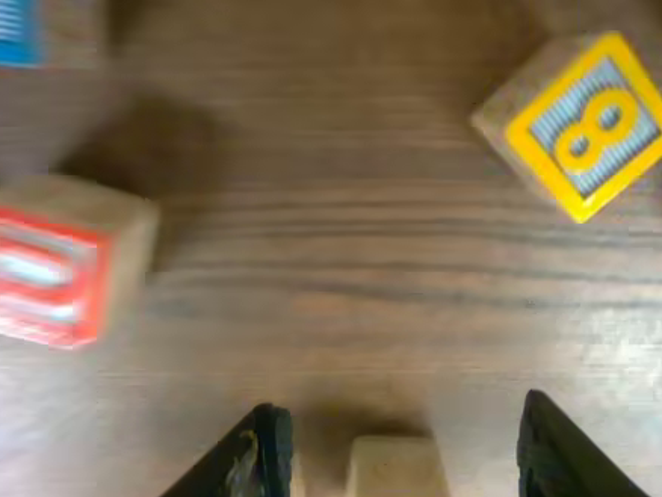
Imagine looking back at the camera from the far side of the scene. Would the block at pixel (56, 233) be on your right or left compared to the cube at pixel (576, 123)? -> Right
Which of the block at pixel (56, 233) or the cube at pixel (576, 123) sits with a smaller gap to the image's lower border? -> The block
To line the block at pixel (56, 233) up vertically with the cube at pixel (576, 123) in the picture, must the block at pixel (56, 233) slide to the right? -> Yes
